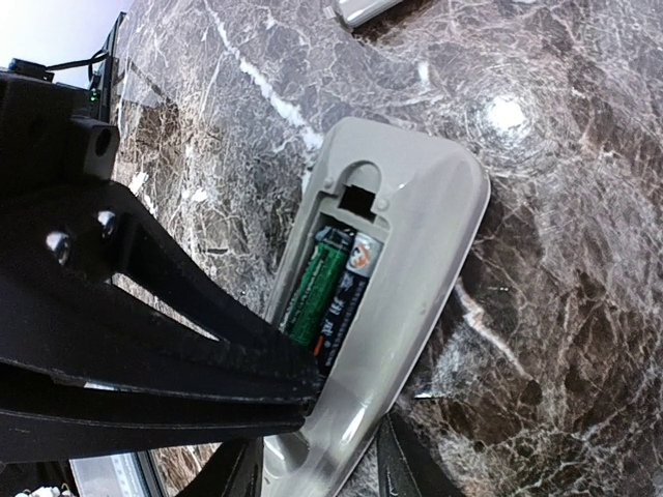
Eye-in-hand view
1. What's the range from the camera to the spot at pixel <249, 257> (centimeters)?
14 cm
2. what is distance of the spot at pixel <116, 205> to the camera
Give it in centimeters.
8 cm
3. For the spot at pixel <102, 192> and the spot at pixel <177, 78>, which is farther from the camera?
the spot at pixel <177, 78>
4. In this picture, how far from the camera is the spot at pixel <430, 89> (centimeters)?
9 cm
5. As seen in the photo, which lies farther from the camera: the spot at pixel <354, 256> or the spot at pixel <251, 246>?
the spot at pixel <251, 246>
6. How far off is the spot at pixel <102, 192> from the spot at pixel <251, 246> (centimeters)?
7 cm
7. Please estimate how far the spot at pixel <430, 89> lies from the spot at pixel <116, 205>. Give it in centimeters.
9 cm
